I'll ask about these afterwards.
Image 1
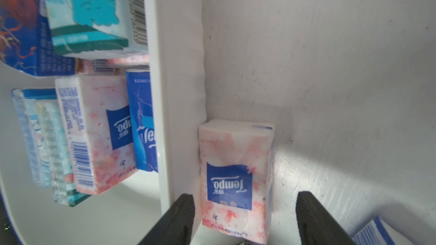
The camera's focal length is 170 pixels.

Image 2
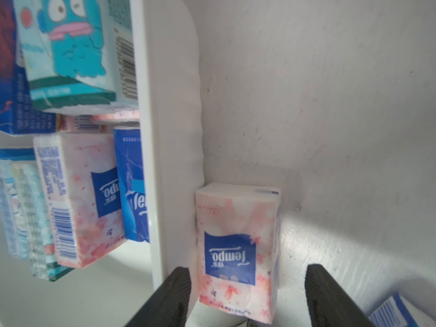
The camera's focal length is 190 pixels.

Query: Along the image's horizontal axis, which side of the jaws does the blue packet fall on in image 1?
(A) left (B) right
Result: (A) left
